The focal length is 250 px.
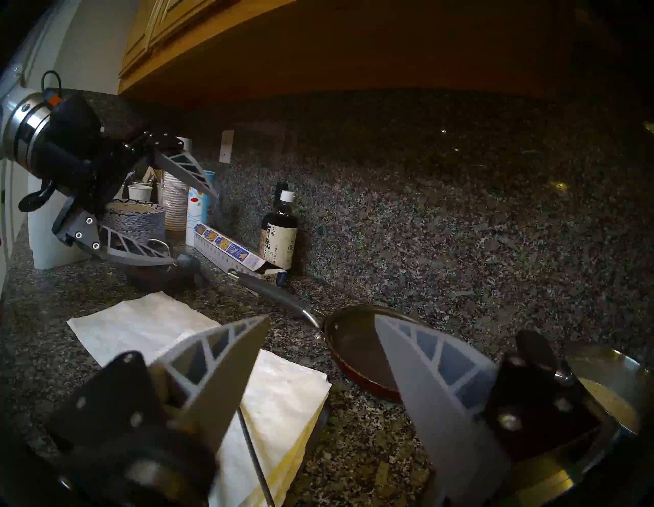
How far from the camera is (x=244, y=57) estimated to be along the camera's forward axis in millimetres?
448

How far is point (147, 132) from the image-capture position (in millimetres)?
224

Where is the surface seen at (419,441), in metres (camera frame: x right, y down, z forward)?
(0.106, 0.209, 0.243)

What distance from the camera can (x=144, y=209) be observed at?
59.9cm

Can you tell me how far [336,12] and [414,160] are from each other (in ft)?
0.92

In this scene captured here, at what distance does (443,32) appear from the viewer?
0.26m

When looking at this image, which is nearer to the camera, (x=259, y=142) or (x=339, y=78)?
(x=339, y=78)

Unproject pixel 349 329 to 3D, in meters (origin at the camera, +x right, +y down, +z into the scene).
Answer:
(0.045, 0.129, 0.409)

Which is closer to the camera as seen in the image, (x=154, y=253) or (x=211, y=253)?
(x=154, y=253)

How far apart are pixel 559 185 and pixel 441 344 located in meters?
0.42

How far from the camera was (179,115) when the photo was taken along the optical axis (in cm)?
102.0

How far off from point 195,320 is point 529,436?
0.41m

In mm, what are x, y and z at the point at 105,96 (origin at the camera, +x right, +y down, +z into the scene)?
(-859, -614, 774)

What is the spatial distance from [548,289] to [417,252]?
230 mm

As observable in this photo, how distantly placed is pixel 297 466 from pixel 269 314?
27.7 cm

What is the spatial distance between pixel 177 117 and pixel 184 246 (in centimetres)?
73.9

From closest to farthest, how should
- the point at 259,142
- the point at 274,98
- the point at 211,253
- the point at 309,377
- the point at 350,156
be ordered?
the point at 309,377, the point at 350,156, the point at 211,253, the point at 274,98, the point at 259,142

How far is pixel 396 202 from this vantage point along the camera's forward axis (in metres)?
0.49

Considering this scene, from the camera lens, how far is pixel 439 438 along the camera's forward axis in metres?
0.07

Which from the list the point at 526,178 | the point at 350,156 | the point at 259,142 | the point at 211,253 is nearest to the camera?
the point at 526,178

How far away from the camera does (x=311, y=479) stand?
18.9 centimetres

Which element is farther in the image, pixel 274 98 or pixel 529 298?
pixel 274 98

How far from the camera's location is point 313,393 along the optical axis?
22.6cm
